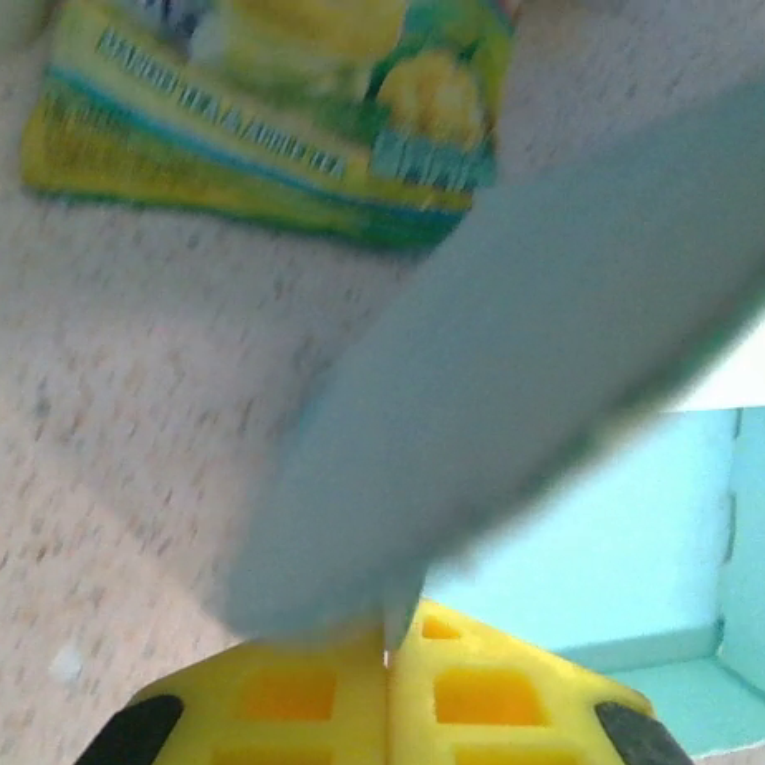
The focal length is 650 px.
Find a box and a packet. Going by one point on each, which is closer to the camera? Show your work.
Box: pixel (683, 572), depth ≈ 21.0 cm
Packet: pixel (340, 116), depth ≈ 17.4 cm
Compare the depths: 17.4 < 21.0
Closer: packet
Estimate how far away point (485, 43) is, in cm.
17.7
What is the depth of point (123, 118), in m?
0.166
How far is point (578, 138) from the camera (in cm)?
23.9
